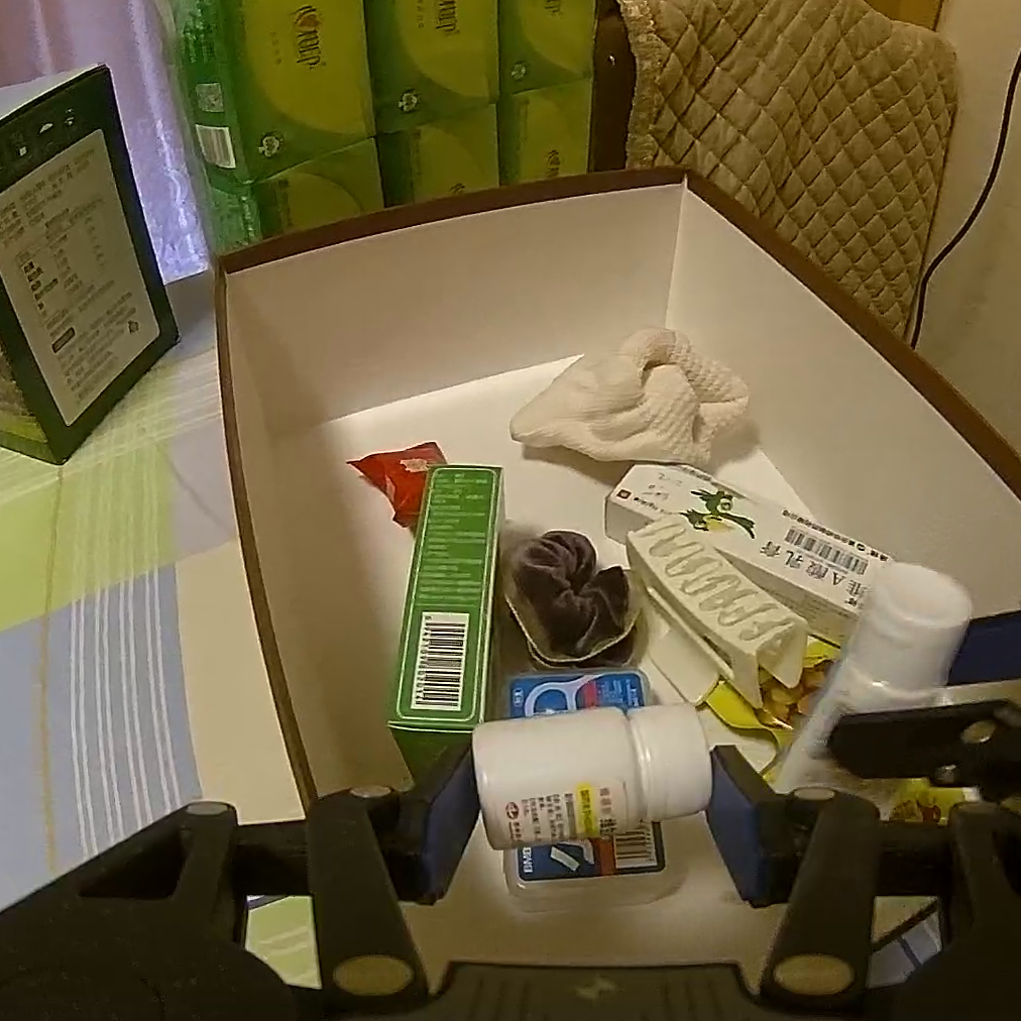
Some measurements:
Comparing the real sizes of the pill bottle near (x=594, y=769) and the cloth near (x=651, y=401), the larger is the cloth.
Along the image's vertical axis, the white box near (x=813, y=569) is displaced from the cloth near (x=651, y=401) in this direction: down.
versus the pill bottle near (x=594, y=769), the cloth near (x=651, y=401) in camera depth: farther
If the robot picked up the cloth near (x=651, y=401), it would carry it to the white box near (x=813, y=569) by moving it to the right in the frame.
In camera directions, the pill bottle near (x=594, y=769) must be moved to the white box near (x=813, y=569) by 0.093 meters right, 0.041 meters up and 0.171 meters forward.
